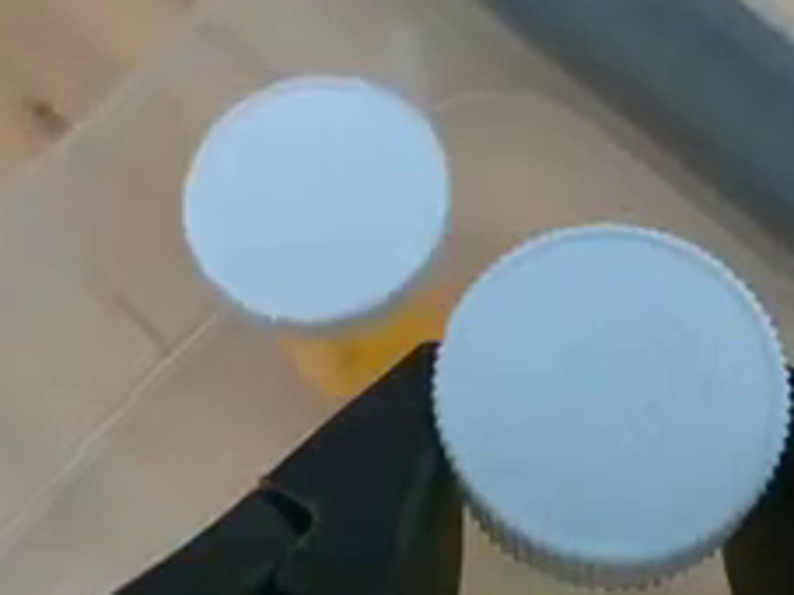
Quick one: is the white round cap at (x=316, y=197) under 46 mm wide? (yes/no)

yes

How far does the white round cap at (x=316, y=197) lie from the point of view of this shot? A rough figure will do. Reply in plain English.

The estimated depth of the white round cap at (x=316, y=197) from the camera is 109 mm.

